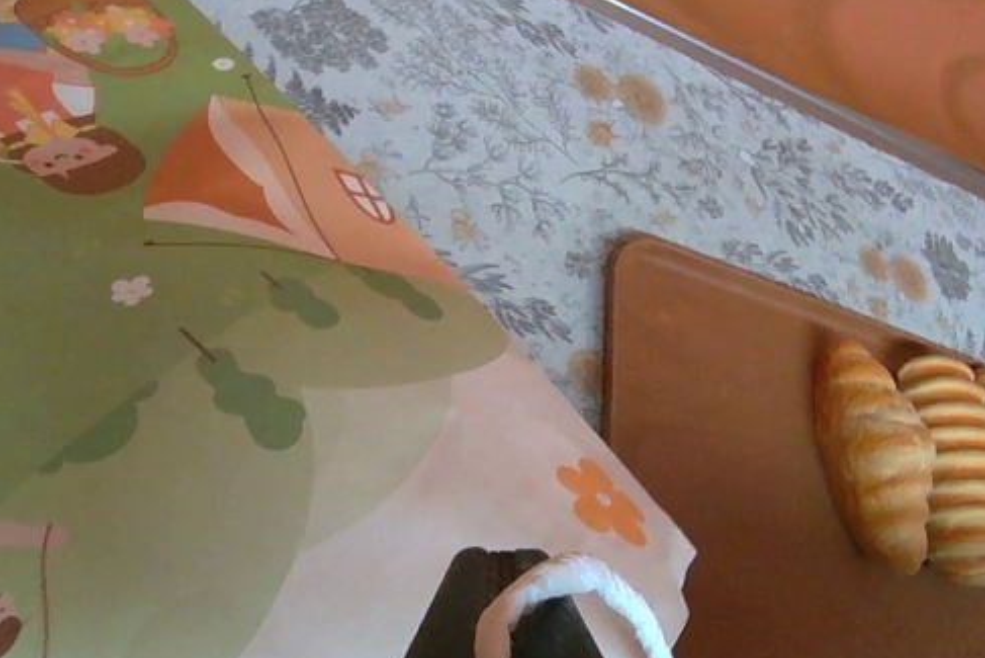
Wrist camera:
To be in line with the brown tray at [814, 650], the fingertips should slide 17.6 cm right.
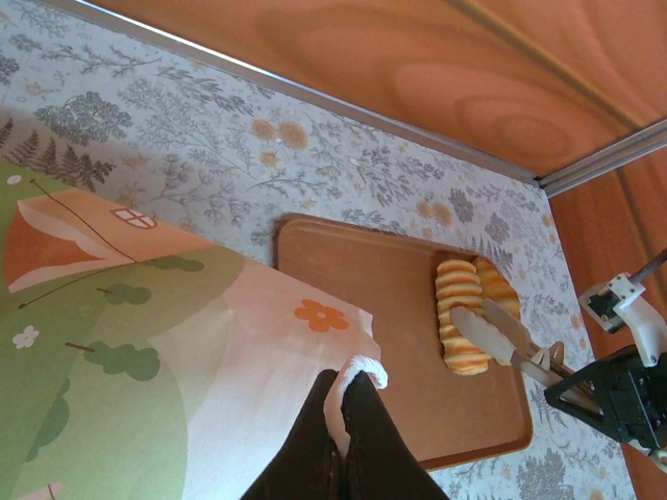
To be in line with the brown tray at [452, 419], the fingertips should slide 13.8 cm right.
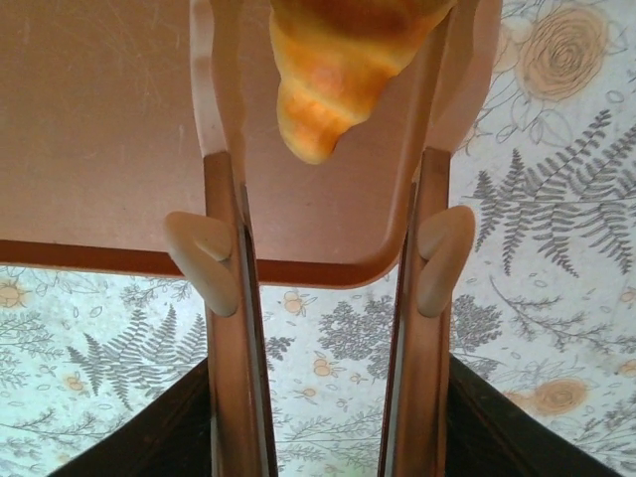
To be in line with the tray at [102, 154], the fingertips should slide 11.2 cm left.
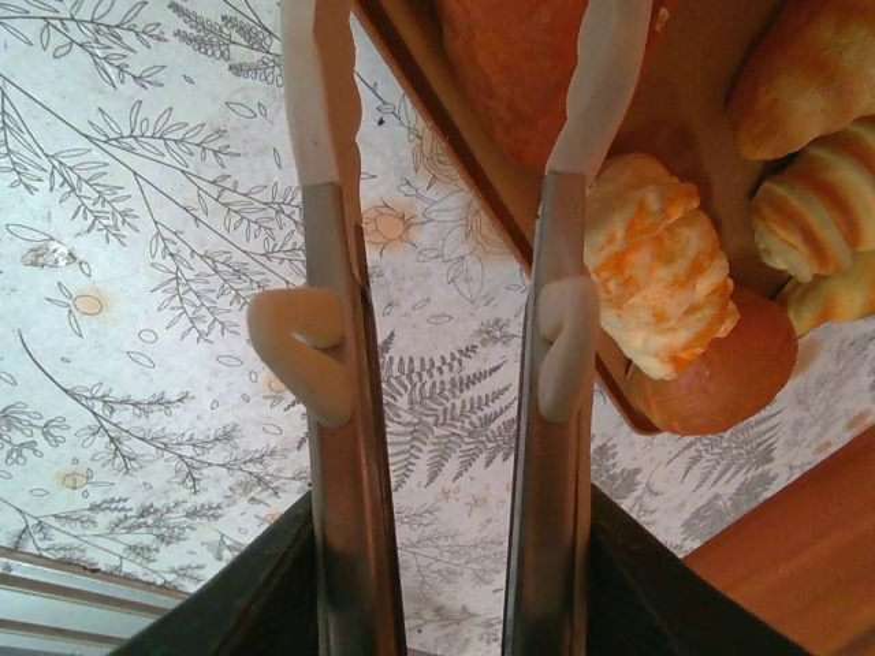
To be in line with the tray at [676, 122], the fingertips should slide 9.5 cm right.
